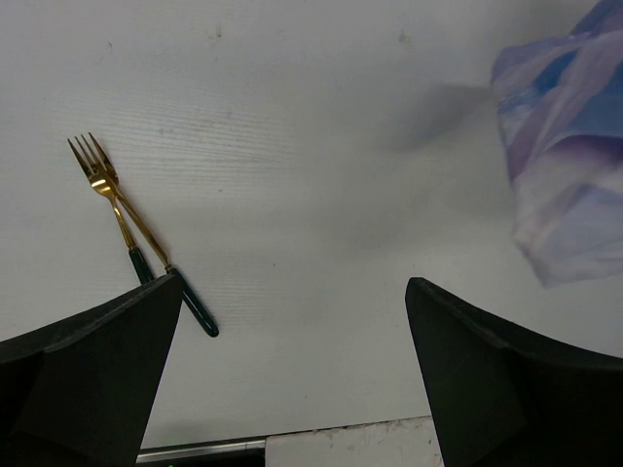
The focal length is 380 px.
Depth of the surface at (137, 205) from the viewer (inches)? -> Approximately 14.0 inches.
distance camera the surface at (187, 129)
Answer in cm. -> Approximately 35.6 centimeters.
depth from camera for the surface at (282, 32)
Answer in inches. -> Approximately 14.4 inches.
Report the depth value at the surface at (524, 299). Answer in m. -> Approximately 0.486 meters.
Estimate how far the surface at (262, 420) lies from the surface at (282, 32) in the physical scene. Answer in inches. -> Approximately 15.9 inches.
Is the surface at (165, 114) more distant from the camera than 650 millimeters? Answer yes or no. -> No.
